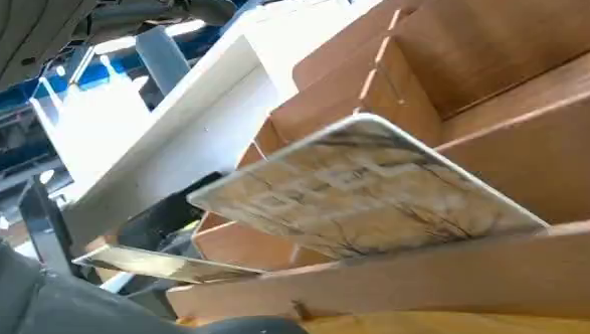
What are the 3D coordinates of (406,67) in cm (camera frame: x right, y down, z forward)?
(5.5, -4.9, 21.3)

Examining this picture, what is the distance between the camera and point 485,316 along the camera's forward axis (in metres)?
0.095

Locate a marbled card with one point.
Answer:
(362, 200)

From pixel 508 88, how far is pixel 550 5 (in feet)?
0.124

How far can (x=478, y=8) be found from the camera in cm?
18.3

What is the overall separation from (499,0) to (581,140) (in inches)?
4.35

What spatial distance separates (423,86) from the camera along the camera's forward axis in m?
0.216

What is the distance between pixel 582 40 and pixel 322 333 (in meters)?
0.147

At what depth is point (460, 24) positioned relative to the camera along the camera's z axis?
191mm

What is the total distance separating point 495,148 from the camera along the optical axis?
10.2cm

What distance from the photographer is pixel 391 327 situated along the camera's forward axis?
4.69 inches

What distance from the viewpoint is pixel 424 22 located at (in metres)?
0.199

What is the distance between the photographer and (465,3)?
0.607 ft

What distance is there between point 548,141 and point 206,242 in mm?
184

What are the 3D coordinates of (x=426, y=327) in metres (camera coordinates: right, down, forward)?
(0.033, 0.040, 0.109)
